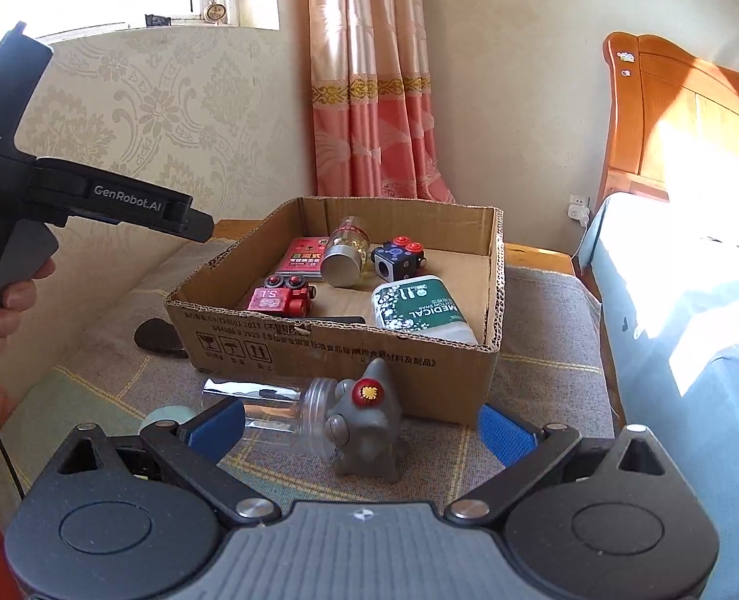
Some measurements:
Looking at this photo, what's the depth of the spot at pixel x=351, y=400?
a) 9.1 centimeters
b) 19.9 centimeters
b
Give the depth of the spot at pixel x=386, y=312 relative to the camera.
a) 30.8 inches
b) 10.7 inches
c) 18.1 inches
b
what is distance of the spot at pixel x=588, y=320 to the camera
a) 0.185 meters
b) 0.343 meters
b
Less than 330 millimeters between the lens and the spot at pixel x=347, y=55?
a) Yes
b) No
b
